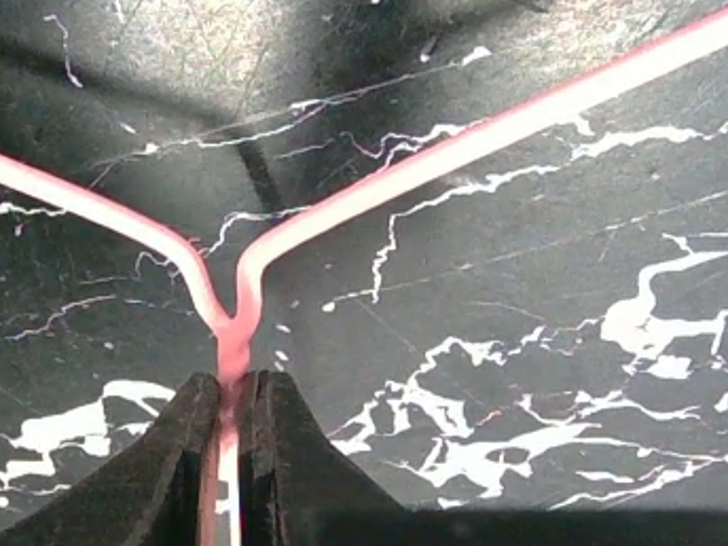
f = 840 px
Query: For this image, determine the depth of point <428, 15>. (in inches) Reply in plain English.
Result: Roughly 5.2 inches from the viewpoint.
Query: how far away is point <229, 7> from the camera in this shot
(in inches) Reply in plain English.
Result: Somewhere near 5.2 inches.
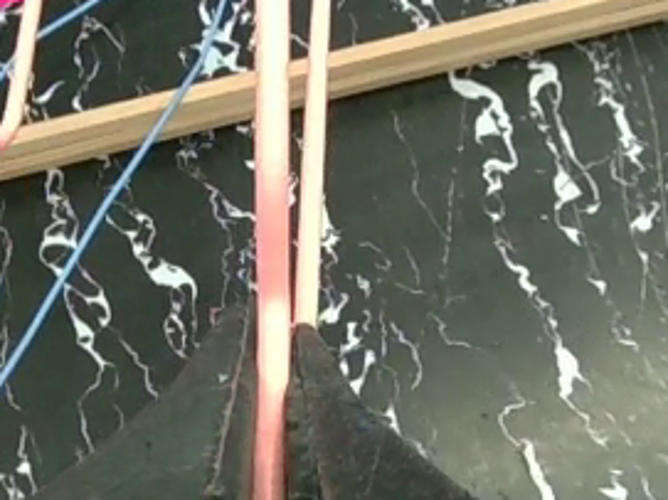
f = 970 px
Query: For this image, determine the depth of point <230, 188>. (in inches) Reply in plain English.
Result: Roughly 23.9 inches from the viewpoint.
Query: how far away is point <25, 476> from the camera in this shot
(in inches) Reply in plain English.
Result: Somewhere near 22.2 inches.
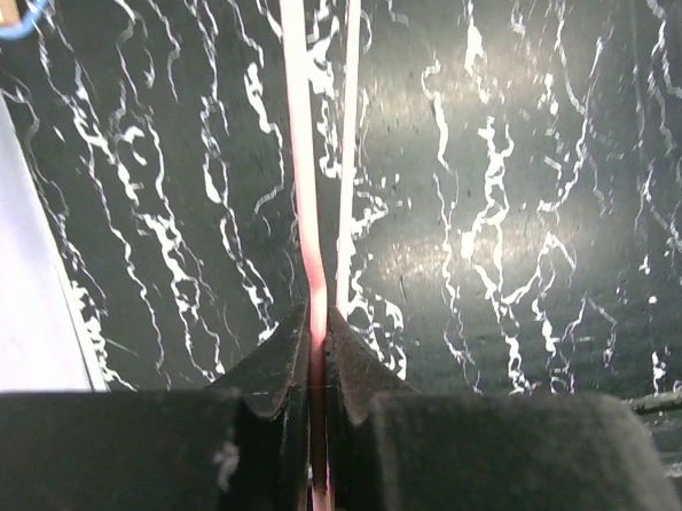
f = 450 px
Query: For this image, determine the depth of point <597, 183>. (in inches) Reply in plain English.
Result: Roughly 15.3 inches from the viewpoint.
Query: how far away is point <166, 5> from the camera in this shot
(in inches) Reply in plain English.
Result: Somewhere near 13.6 inches.
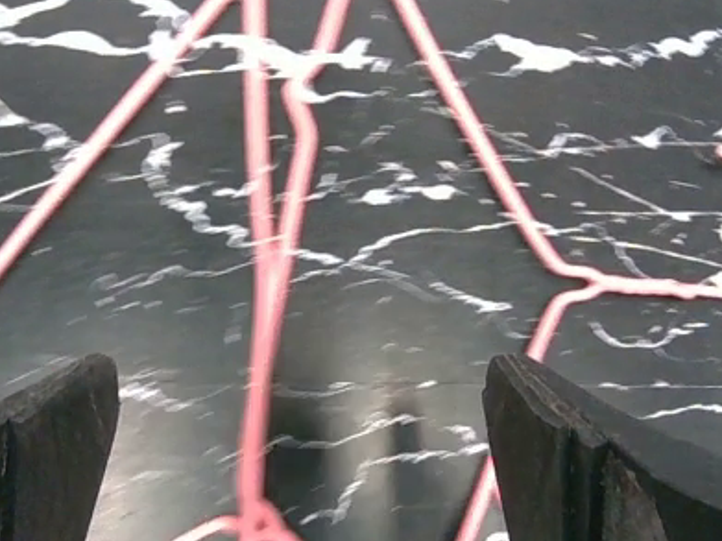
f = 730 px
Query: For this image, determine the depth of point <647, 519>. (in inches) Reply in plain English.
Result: Roughly 3.1 inches from the viewpoint.
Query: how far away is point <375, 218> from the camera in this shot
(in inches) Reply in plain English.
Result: Somewhere near 10.3 inches.
